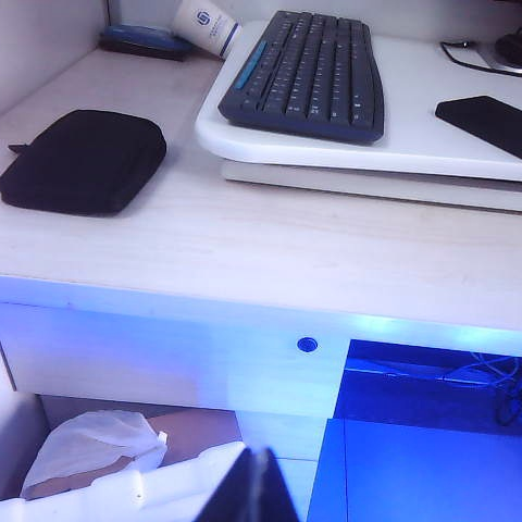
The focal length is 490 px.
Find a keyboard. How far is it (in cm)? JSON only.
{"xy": [309, 78], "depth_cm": 49.9}
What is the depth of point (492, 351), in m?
0.36
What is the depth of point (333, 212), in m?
0.45
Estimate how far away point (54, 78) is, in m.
0.62
